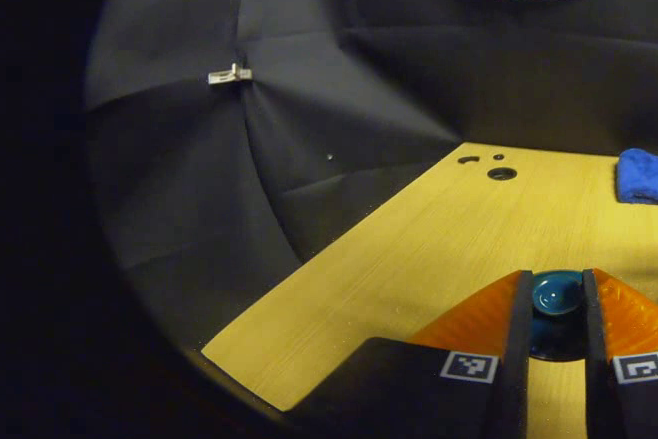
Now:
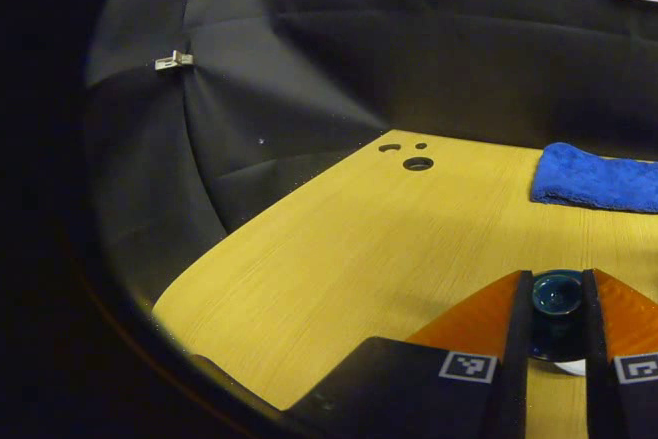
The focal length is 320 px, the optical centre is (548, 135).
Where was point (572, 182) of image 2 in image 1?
[653, 183]
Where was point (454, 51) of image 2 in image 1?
[535, 65]
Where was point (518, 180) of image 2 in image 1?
[601, 184]
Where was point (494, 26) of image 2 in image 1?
[575, 41]
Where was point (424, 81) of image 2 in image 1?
[504, 94]
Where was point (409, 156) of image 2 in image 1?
[491, 167]
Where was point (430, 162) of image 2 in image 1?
[513, 172]
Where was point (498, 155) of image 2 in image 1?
[576, 163]
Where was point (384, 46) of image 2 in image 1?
[463, 60]
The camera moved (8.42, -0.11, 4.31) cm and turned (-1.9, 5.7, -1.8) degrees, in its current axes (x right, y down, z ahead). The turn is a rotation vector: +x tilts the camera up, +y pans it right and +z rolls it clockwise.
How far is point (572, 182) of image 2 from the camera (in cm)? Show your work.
Same point in image 1: (653, 183)
Lens distortion: too large to triangulate
Depth ≈ 47.1 cm
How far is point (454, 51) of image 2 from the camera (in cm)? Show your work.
Same point in image 1: (535, 65)
Lens distortion: too large to triangulate
Depth ≈ 50.2 cm
